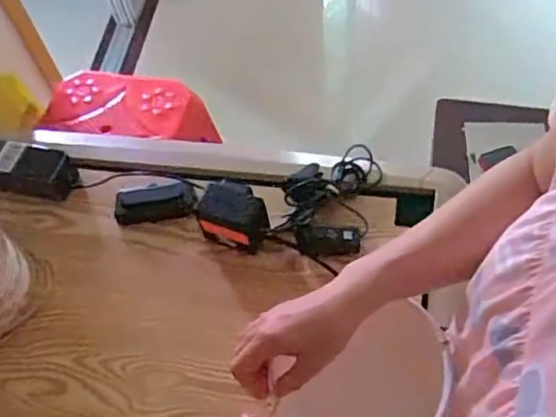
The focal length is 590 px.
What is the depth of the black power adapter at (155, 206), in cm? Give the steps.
Opposite edges: (114, 211), (196, 195)
Real span ≈ 10.8 cm
Span in the image = √((196 - 114)² + (211 - 195)²) = 84 px
Depth = focal length · real span / span in the image = 590 · 10.8 / 84 = 75.9 cm
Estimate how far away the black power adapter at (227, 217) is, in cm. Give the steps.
Opposite edges: (196, 202), (270, 226)
Real span ≈ 9.4 cm
Span in the image = √((270 - 196)² + (226 - 202)²) = 78 px
Depth = focal length · real span / span in the image = 590 · 9.4 / 78 = 71.1 cm
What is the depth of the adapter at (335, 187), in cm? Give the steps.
Opposite edges: (355, 144), (318, 257)
Real span ≈ 15.2 cm
Span in the image = √((355 - 318)² + (257 - 144)²) = 119 px
Depth = focal length · real span / span in the image = 590 · 15.2 / 119 = 75.4 cm
